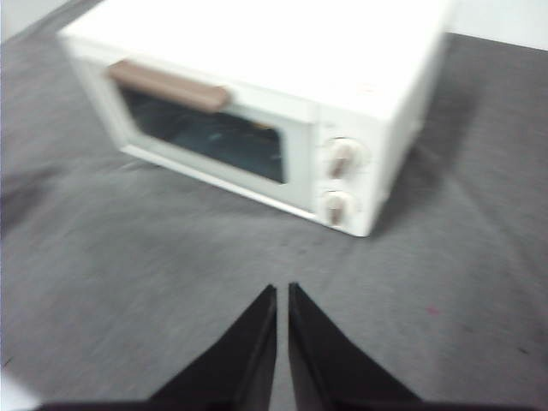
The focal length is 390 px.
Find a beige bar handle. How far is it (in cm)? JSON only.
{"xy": [204, 98], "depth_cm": 35.0}
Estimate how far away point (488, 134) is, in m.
0.549
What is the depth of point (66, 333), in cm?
42.7
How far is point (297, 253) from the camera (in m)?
0.464
